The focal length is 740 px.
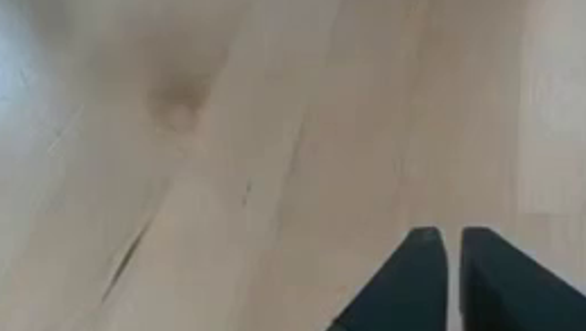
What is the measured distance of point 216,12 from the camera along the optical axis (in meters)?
0.393

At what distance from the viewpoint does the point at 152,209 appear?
307 millimetres

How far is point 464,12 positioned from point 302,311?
0.183m

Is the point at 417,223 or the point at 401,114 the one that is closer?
the point at 417,223

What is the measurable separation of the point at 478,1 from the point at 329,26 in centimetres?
7.8

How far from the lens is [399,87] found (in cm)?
33.3

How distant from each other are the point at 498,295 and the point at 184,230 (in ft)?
0.738

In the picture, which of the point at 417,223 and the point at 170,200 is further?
the point at 170,200

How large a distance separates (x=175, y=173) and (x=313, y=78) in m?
0.079

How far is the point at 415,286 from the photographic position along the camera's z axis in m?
0.083

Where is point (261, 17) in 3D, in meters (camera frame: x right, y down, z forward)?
(-0.015, -0.077, 0.384)

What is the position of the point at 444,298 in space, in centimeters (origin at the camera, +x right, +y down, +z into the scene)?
(1.7, 1.5, 8.2)

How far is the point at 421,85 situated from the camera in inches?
13.07

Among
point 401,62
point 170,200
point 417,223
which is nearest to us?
point 417,223

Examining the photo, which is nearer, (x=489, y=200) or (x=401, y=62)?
(x=489, y=200)

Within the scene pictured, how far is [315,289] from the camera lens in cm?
26.9

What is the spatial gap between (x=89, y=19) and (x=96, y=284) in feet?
0.564

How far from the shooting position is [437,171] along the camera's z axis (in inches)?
11.68

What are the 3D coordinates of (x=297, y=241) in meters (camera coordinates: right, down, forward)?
(0.003, 0.029, 0.285)

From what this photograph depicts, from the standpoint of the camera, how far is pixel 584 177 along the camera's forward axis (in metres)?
0.282

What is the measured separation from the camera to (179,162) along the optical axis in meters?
0.324

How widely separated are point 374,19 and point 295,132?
85 millimetres

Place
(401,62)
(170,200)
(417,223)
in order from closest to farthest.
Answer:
(417,223), (170,200), (401,62)
